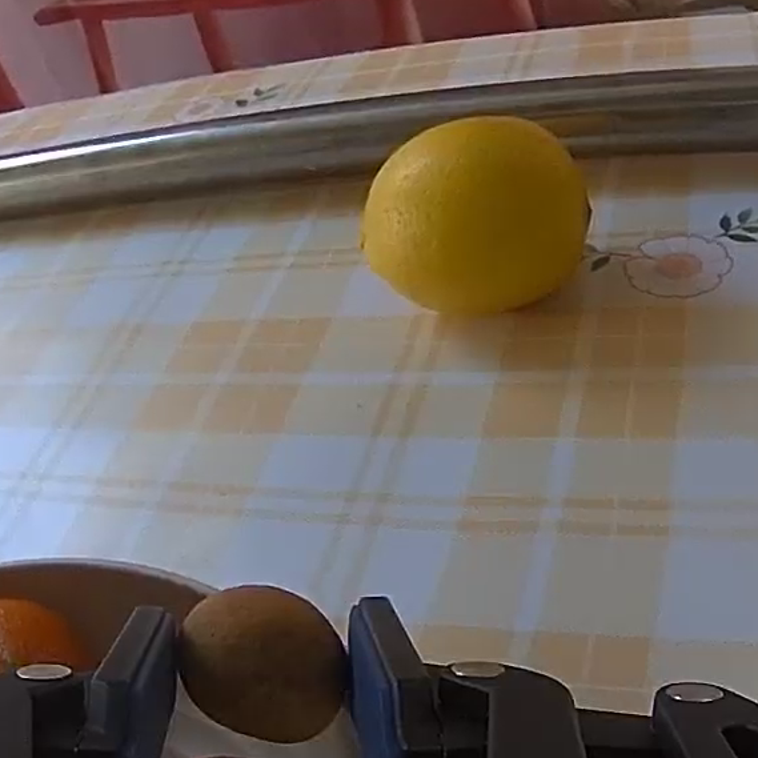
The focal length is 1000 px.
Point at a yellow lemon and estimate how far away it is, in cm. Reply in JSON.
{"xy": [480, 205], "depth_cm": 24.2}
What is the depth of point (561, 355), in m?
0.251
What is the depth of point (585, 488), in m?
0.216
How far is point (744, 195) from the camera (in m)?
0.272
